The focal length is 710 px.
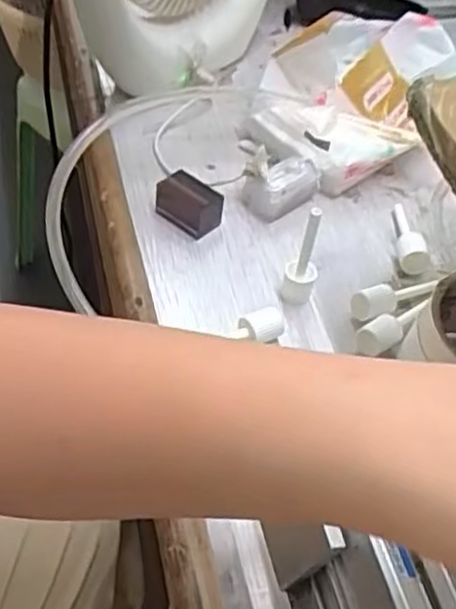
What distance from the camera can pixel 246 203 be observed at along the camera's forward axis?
48.9 centimetres

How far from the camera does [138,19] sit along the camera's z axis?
1.773 ft

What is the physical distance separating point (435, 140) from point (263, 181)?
16.1 centimetres

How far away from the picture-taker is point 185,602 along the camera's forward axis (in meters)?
0.294

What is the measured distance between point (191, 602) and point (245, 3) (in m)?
0.466

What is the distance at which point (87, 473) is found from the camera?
7.49 inches

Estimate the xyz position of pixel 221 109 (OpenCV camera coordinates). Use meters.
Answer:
(-0.006, -0.145, 0.560)

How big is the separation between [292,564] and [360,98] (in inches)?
15.02

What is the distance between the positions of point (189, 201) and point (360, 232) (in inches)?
4.63

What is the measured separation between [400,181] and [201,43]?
0.589ft

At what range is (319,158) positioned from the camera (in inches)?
19.34

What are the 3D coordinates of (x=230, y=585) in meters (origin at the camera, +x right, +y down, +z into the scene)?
(0.001, 0.128, 0.310)

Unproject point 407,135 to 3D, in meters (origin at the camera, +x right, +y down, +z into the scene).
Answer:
(0.123, -0.113, 0.510)

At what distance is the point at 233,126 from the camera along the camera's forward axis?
54.7 cm

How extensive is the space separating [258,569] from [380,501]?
0.599 feet

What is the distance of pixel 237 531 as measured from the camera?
0.322 m

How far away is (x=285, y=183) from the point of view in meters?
0.471

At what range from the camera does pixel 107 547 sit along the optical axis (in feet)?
1.303
